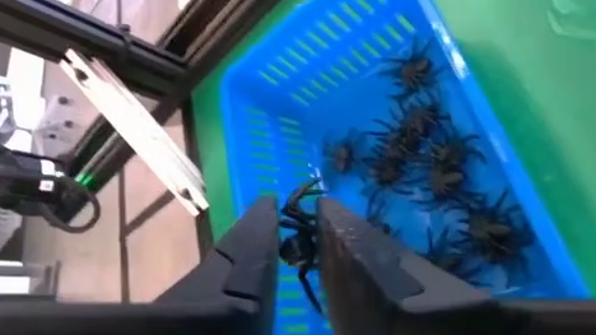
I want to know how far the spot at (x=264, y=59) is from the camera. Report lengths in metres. 0.210 metres
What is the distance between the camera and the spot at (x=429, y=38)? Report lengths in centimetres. 19.7 centimetres
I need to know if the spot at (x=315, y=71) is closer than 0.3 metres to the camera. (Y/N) Y
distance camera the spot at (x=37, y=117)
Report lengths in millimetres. 3481 millimetres
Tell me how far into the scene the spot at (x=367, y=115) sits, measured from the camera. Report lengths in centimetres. 22.0 centimetres
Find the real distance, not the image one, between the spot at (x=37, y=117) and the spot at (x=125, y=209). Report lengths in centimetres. 195.2 centimetres
